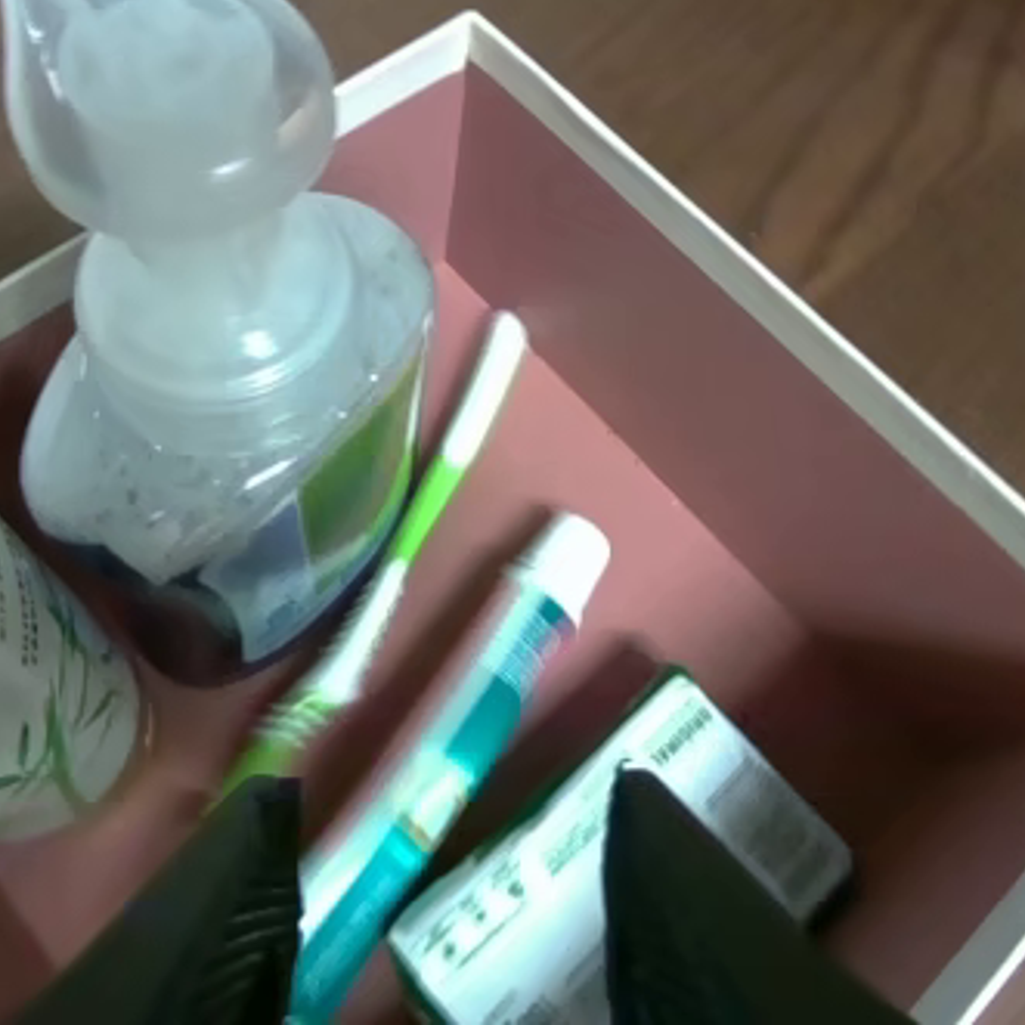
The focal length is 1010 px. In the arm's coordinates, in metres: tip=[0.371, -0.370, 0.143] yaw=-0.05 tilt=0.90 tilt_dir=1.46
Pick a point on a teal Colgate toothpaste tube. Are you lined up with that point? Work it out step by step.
Teal Colgate toothpaste tube: pixel (354, 884)
Going straight down, the gripper lands at: (377, 891)
Gap right in the picture ~ -0.005 m
Gap up in the picture ~ 0.001 m
Picture right, in the arm's axes = (cos(yaw), sin(yaw)) = (cos(-0.05), sin(-0.05)) = (0.999, -0.050)
Picture up, in the arm's axes = (-sin(yaw), cos(yaw)) = (0.050, 0.999)
Move = gap right * picture right + gap up * picture up = -0.005 * (0.999, -0.050) + 0.001 * (0.050, 0.999) = (-0.005, 0.001) m
Target = tip + move = (0.371, -0.370) + (-0.005, 0.001) = (0.366, -0.369) m
Distance to move = sqrt((-0.005)**2 + 0.001**2) = 0.005 m
Lined up (within 0.02 m)? 0.005 < 0.02, so yes
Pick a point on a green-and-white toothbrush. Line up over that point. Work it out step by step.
Green-and-white toothbrush: pixel (329, 689)
Going straight down, the gripper lands at: (377, 891)
Gap right in the picture ~ -0.012 m
Gap up in the picture ~ 0.043 m
Picture right, in the arm's axes = (cos(yaw), sin(yaw)) = (cos(-0.05), sin(-0.05)) = (0.999, -0.050)
Picture up, in the arm's axes = (-sin(yaw), cos(yaw)) = (0.050, 0.999)
Move = gap right * picture right + gap up * picture up = -0.012 * (0.999, -0.050) + 0.043 * (0.050, 0.999) = (-0.010, 0.044) m
Target = tip + move = (0.371, -0.370) + (-0.010, 0.044) = (0.361, -0.326) m
Distance to move = sqrt((-0.010)**2 + 0.044**2) = 0.045 m
Lined up already (within 0.02 m)? 0.045 >= 0.02, so no
